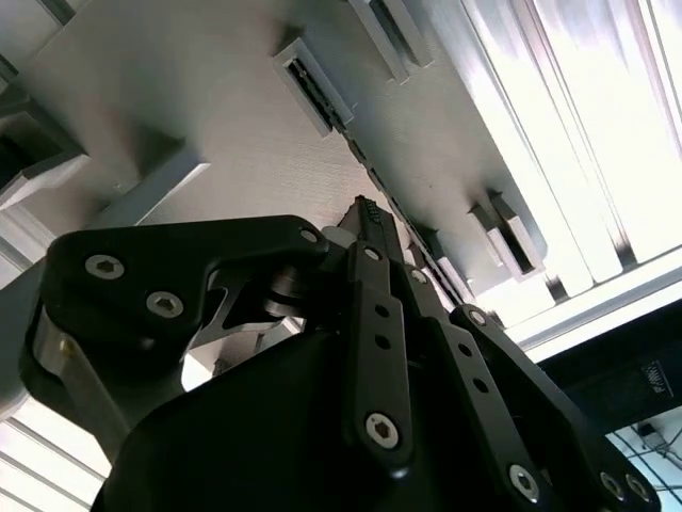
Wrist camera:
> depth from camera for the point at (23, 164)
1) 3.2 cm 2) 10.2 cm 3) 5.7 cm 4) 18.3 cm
4) 18.3 cm
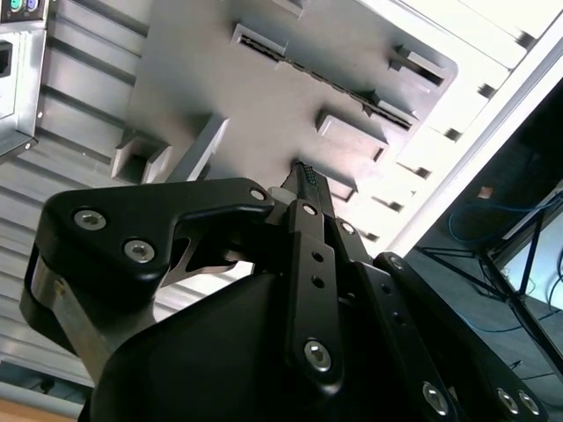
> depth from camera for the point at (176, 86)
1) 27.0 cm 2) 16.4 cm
1) 27.0 cm
